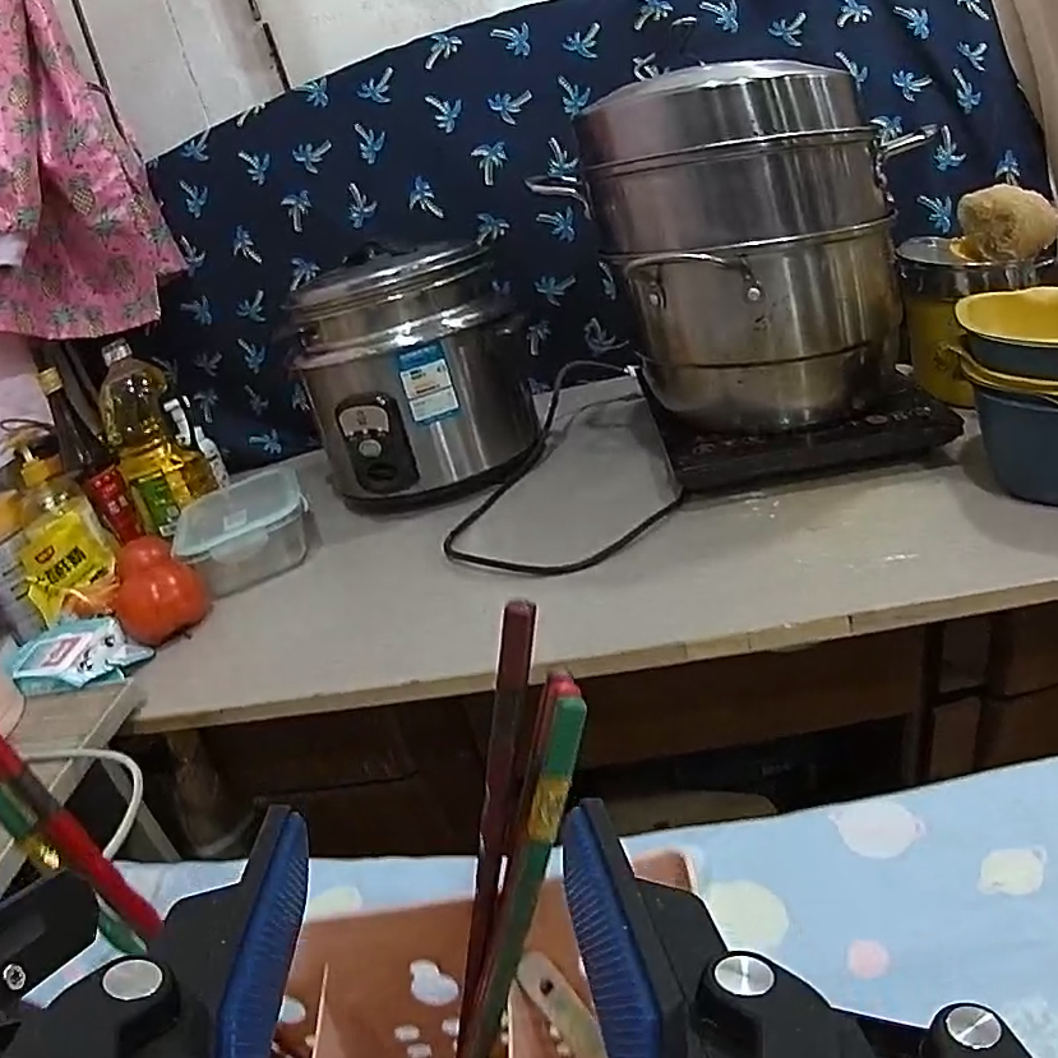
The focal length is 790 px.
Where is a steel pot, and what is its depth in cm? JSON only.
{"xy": [412, 365], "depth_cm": 75.0}
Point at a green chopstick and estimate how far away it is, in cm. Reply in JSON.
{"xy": [568, 711], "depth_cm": 19.4}
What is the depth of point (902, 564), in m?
0.500
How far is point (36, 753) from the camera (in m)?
0.574
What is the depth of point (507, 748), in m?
0.203
